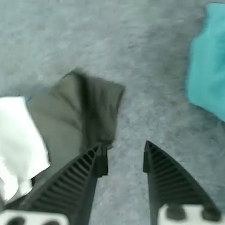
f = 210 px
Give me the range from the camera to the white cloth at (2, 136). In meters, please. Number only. 0.229
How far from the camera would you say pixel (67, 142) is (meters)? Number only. 0.231
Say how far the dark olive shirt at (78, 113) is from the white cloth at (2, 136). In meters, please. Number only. 0.082
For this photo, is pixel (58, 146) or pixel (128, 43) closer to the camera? pixel (58, 146)
